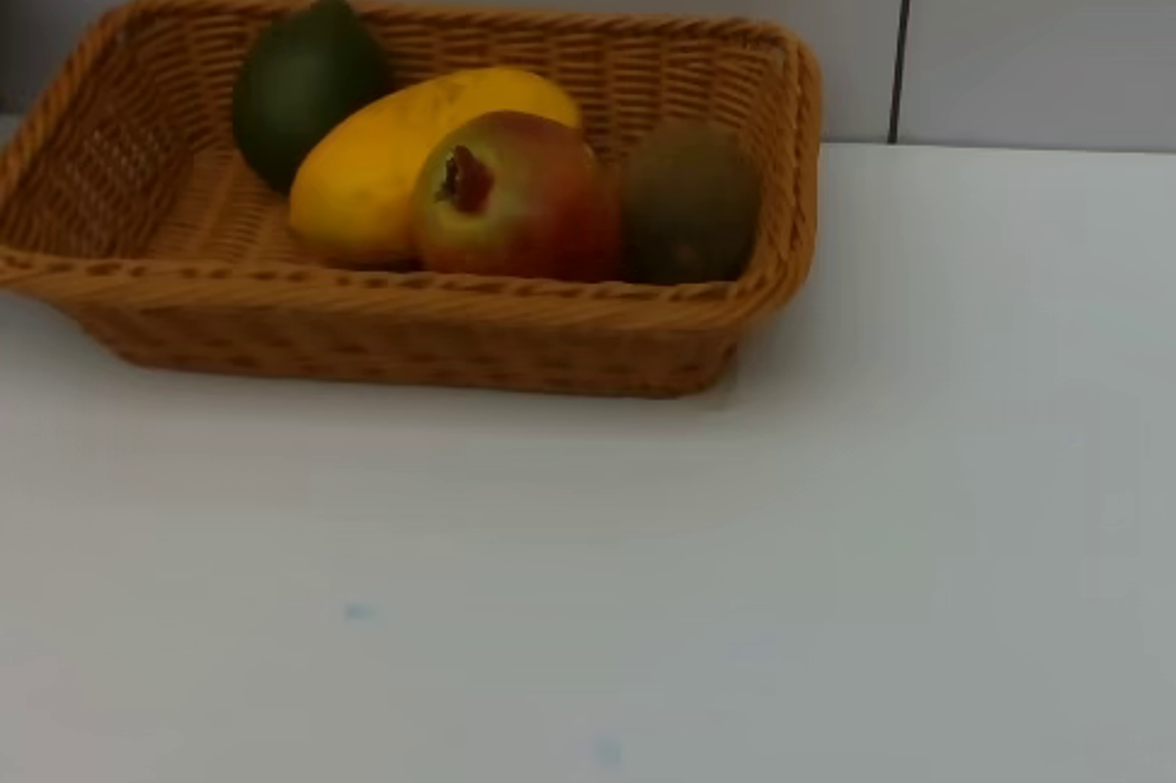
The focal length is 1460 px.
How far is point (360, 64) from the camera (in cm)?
60.2
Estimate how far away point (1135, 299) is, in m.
0.608
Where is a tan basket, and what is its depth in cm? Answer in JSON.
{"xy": [136, 224], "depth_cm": 60.5}
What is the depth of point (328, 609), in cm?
48.3
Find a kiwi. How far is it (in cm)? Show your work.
Pixel: (687, 187)
Endpoints: (624, 203), (760, 203)
Size in pixels = 760 - 624 = 136 px
Real size ≈ 5.3 cm
Depth = focal length * real size / size in pixels = 1460 * 5.3 / 136 = 56.9 cm
